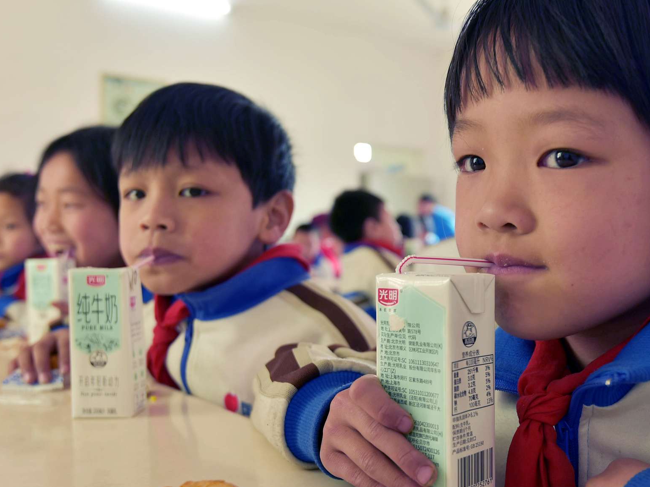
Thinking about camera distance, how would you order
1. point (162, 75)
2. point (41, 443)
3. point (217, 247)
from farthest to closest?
point (162, 75) → point (217, 247) → point (41, 443)

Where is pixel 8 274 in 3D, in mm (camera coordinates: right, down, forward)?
(-1100, 111, 2397)

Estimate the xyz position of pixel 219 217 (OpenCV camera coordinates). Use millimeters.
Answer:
(-193, -47, 1239)

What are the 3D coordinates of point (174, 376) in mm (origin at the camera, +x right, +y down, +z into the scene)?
(-305, 273, 1356)

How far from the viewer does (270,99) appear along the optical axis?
743cm

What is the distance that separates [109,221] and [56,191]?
0.53 feet

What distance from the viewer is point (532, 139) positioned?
585 millimetres

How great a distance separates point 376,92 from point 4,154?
4205 millimetres

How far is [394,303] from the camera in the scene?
1.66 ft

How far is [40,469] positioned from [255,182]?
734 millimetres

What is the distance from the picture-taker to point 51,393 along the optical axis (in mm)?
1096

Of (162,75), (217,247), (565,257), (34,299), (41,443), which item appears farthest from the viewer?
(162,75)

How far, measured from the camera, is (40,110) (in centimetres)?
607

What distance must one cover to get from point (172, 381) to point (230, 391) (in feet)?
0.78

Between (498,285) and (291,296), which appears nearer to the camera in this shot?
(498,285)

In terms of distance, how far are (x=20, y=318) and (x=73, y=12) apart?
4.94m

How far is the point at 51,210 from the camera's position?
1.81 m

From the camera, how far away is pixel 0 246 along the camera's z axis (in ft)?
8.08

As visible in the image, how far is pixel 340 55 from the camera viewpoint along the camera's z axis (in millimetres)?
7911

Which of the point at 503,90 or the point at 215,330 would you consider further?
the point at 215,330

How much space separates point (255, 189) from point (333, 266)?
4407 mm

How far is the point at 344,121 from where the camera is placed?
7.89 meters

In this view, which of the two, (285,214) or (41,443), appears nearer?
(41,443)
